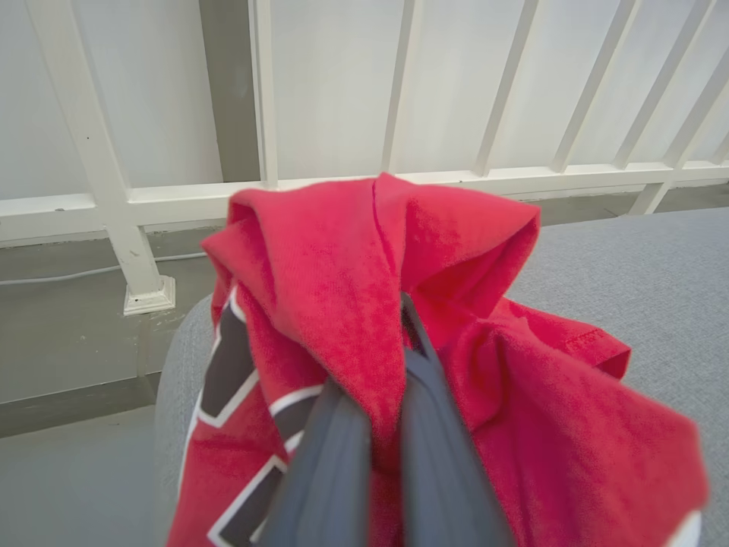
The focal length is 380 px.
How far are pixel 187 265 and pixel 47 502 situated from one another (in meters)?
0.35

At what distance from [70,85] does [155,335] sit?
0.32 m

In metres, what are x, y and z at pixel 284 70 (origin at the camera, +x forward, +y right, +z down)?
(0.644, -0.140, -0.354)

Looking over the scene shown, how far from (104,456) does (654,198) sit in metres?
1.12

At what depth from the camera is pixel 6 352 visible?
0.46 m

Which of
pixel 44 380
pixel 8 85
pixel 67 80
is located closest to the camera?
pixel 67 80

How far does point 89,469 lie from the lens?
1.445ft

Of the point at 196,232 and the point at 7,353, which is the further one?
the point at 196,232

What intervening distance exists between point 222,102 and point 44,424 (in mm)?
554

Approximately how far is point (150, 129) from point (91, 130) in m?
0.27

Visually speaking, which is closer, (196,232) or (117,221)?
(117,221)

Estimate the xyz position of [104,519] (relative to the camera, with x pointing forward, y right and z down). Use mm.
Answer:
(407, -292, 276)

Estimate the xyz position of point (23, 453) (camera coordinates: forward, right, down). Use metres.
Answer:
(0.441, -0.418, 0.221)

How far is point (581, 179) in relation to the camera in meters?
0.74

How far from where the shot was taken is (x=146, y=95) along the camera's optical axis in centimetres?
65.0

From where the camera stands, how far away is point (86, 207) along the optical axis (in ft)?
1.63

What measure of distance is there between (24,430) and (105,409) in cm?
9.5

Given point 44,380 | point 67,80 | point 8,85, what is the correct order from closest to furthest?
point 67,80
point 44,380
point 8,85

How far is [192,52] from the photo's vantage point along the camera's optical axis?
0.64m

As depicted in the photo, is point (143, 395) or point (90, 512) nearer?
point (90, 512)

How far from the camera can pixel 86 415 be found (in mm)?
485

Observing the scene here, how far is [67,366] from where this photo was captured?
0.48m

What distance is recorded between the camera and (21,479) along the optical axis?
42.1 centimetres
